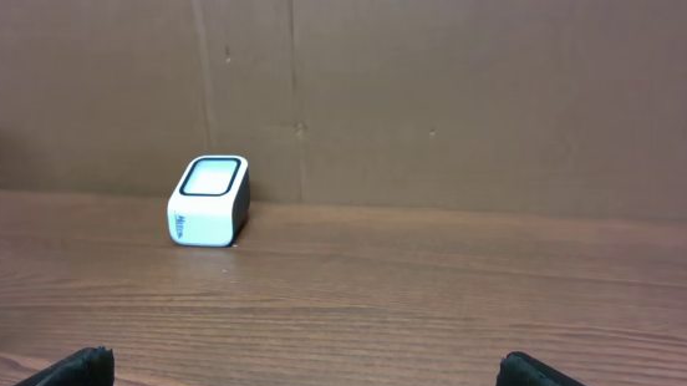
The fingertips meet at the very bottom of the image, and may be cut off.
Should the hand be moved left or right to match up with the white barcode scanner at (208, 201)? -> left
With 0.17 m more along my pointing direction, would I still be short of the white barcode scanner at (208, 201)? -> yes
